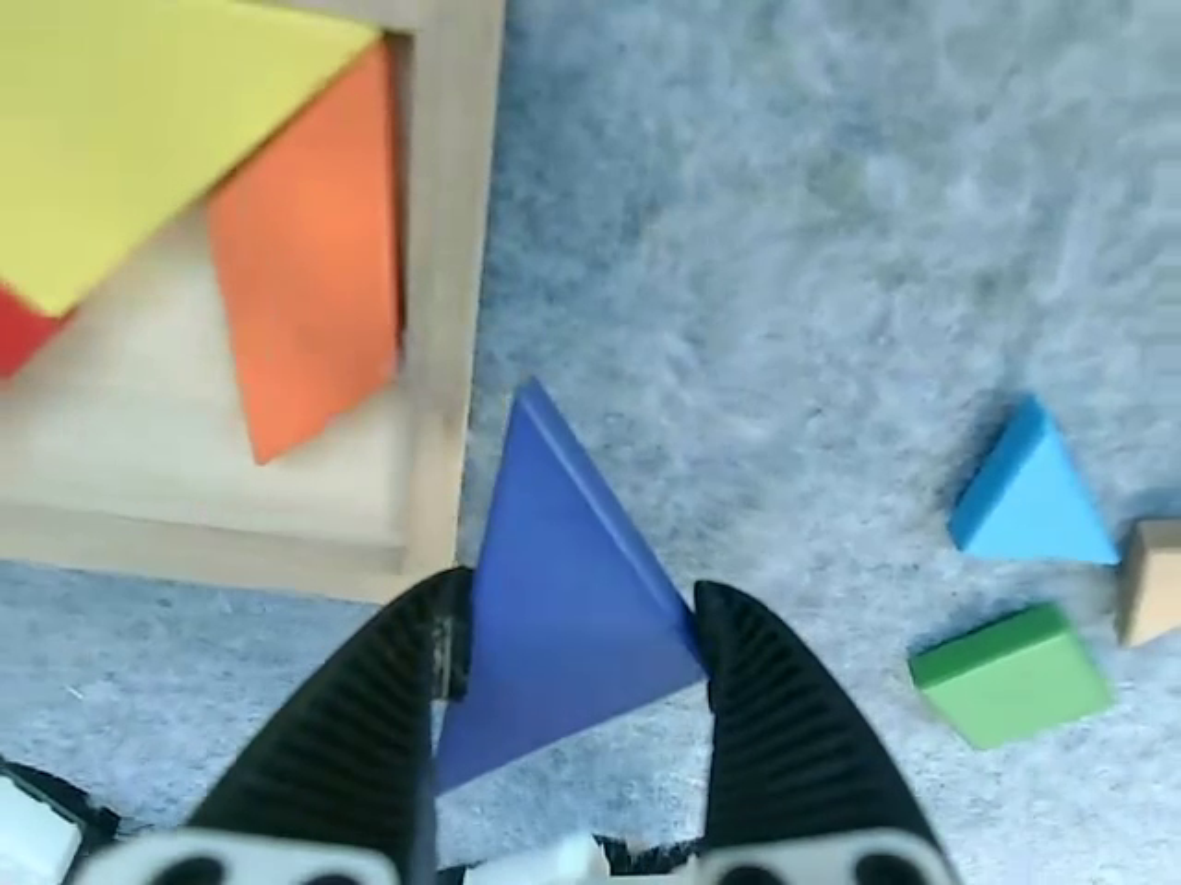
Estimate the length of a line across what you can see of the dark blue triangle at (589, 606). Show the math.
True size: about 3.1 cm
Edge pixels: (474, 583), (692, 628)
Size in the image = sqrt((692 - 474)^2 + (628 - 583)^2) = 223 px
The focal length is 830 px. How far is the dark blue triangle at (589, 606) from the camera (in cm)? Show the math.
Depth = focal length * true size / size in the image = 830 * 3.1 / 223 = 11.5 cm
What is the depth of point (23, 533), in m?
0.160
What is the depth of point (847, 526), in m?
0.167
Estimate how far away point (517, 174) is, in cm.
11.9
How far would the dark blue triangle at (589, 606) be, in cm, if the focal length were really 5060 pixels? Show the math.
Depth = focal length * true size / size in the image = 5060 * 3.1 / 223 = 70.3 cm
